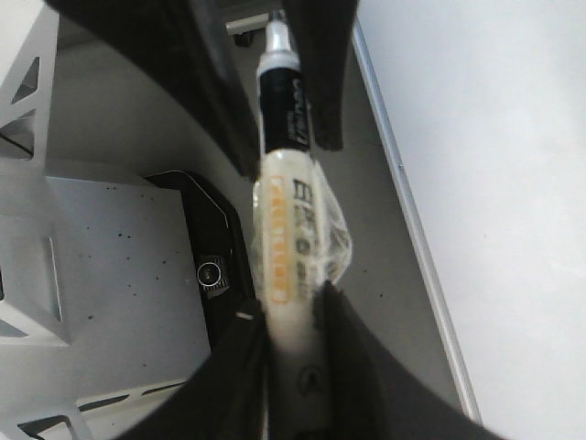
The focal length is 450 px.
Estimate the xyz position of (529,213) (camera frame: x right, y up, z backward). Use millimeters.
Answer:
(179, -3, -340)

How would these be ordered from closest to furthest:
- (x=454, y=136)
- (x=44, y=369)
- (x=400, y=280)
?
(x=454, y=136)
(x=44, y=369)
(x=400, y=280)

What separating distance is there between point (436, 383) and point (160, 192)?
744 millimetres

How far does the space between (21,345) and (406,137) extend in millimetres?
461

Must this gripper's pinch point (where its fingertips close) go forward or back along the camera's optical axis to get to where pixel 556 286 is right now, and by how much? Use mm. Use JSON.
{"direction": "forward", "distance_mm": 213}

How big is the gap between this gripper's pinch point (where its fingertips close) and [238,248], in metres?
0.943

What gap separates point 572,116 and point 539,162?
0.038 m

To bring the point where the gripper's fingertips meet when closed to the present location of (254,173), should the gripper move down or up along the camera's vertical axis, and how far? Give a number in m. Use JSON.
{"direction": "up", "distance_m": 0.042}

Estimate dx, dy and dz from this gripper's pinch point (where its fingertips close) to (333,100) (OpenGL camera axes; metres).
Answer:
(0.008, 0.060, 0.000)

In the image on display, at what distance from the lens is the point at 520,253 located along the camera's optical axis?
1.147ft

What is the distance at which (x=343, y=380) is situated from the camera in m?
0.083

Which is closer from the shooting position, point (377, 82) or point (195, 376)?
point (195, 376)

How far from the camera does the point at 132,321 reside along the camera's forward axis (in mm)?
670

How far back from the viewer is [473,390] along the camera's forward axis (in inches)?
15.73

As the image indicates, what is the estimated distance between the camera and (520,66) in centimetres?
33.5

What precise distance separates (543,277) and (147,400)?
2.134 feet

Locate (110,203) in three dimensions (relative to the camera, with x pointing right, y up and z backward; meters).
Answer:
(-0.276, 0.009, -0.695)

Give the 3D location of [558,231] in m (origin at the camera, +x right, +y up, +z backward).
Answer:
(0.191, -0.016, -0.324)

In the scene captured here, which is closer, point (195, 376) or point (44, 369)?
point (195, 376)

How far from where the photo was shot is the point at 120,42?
0.313ft

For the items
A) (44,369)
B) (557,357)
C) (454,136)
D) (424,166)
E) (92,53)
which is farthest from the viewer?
(92,53)

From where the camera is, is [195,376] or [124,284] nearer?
[195,376]

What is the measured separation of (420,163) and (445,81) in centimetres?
7.6

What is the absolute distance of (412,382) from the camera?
2.92 inches

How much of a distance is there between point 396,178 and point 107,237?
0.439 metres

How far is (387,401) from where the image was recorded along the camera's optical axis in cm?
6.8

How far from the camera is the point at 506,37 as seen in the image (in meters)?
0.342
